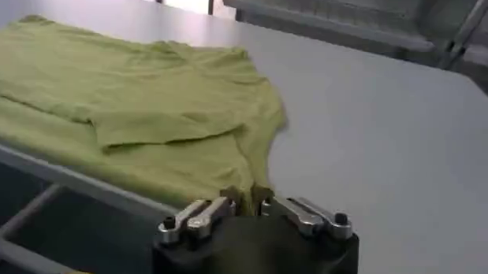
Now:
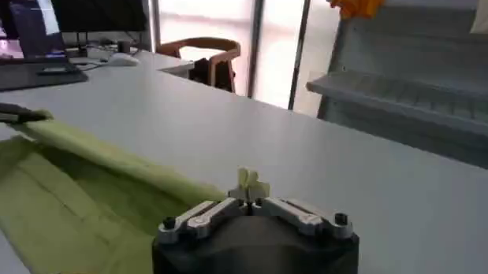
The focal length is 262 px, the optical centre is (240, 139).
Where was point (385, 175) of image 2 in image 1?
[303, 58]
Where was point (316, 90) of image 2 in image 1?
[232, 4]
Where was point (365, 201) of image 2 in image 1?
[292, 74]
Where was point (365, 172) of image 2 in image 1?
[289, 57]
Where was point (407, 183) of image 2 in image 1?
[319, 63]
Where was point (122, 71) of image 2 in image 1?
out of view
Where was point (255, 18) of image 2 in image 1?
out of view
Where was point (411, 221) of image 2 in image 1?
[324, 83]
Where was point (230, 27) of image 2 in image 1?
out of view
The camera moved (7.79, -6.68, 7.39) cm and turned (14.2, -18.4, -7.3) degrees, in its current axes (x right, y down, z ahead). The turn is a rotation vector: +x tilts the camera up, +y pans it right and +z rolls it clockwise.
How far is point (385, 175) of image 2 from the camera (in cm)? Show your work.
In image 1: (303, 58)
Lens distortion: small
Without the rotation = (303, 58) rotated by (-14.2, 18.4, 7.3) degrees = (405, 134)
Shift in y = 134 - 175 = -41 px
Pixels from centre = 134 - 139 = -5 px
Depth = (focal length · move down - pixels from centre · move ahead) / shift = (262 · (-6.68) - (-5) · 7.39) / (-41) = (-1750.16 - (-36.95)) / (-41) = -1713.21 / (-41) = 41.8 cm
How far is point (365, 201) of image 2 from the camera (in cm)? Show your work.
In image 1: (292, 74)
Lens distortion: small
Without the rotation = (292, 74) rotated by (-14.2, 18.4, 7.3) degrees = (391, 150)
Shift in y = 150 - 201 = -51 px
Pixels from centre = 150 - 139 = 11 px
Depth = (focal length · move down - pixels from centre · move ahead) / shift = (262 · (-6.68) - 11 · 7.39) / (-51) = (-1750.16 - 81.29) / (-51) = -1831.45 / (-51) = 35.9 cm
